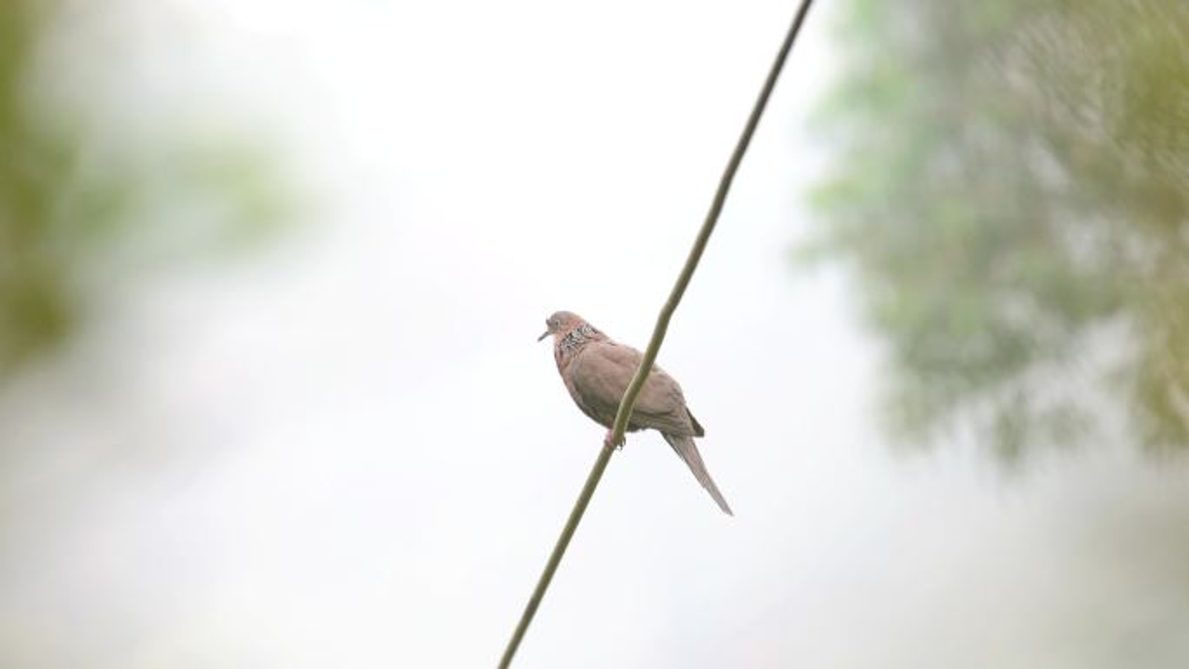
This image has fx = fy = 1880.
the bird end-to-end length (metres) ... 0.27
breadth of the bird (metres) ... 0.08
